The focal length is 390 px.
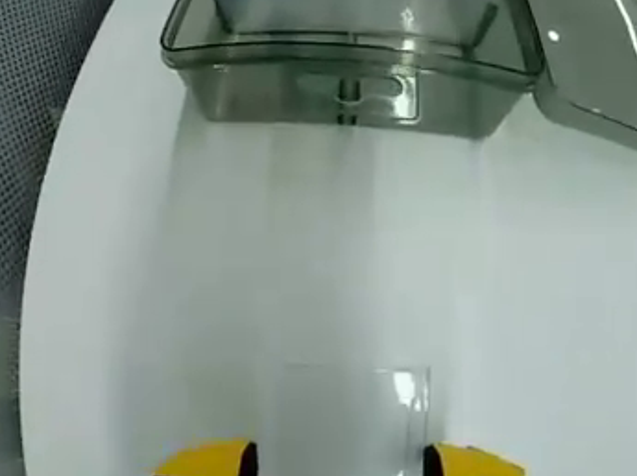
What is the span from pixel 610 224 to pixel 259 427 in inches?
6.19

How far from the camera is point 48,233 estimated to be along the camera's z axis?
13.8 cm

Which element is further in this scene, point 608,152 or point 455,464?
point 608,152

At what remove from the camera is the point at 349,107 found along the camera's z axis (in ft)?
0.422

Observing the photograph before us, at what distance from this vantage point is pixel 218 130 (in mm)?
144

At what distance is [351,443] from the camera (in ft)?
0.374

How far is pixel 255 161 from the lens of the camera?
0.459ft

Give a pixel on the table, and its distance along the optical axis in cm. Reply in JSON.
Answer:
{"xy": [305, 283], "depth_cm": 12.8}

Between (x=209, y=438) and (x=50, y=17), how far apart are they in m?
0.242

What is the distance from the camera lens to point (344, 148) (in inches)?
5.51

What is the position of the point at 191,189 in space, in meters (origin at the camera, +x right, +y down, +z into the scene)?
(-0.047, -0.019, 0.138)

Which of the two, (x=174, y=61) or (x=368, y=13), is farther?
(x=368, y=13)

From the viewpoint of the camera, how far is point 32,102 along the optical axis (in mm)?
163

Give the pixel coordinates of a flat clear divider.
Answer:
[355, 421]

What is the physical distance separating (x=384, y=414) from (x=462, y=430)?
0.028m

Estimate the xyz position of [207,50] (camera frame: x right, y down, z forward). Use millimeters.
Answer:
(-32, -54, 99)

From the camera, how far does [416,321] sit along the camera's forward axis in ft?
0.404

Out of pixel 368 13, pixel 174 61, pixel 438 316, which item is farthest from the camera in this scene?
pixel 368 13

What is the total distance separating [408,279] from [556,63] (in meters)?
0.101
